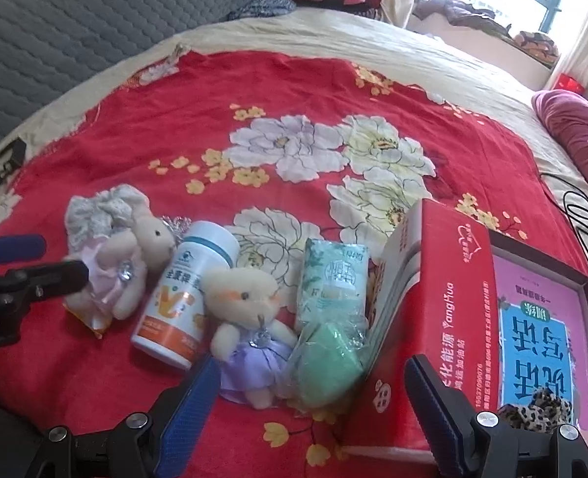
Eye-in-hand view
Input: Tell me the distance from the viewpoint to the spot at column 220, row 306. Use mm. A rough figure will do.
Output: 196
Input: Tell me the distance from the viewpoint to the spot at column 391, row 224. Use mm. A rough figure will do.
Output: 304
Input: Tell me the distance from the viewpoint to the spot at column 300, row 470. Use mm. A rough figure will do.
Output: 154
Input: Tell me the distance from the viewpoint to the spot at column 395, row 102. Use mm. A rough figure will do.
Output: 511
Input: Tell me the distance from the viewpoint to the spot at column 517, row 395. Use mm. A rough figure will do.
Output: 192
